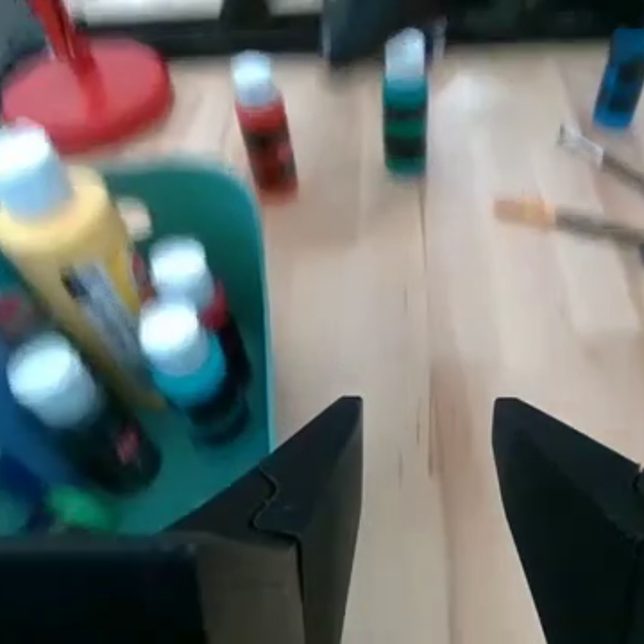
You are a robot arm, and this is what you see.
- Please say whether the yellow bottle near column 70, row 242 lies to the right of the robot's hand. Yes or no?
= no
- What's the image-vertical offset of the yellow bottle near column 70, row 242 from the gripper's line in the wrist camera in millimetres?
= up: 9
- How far should I advance the hand so its fingertips are level with the yellow bottle near column 70, row 242 in millimetres? Leave out the unit.
= 131
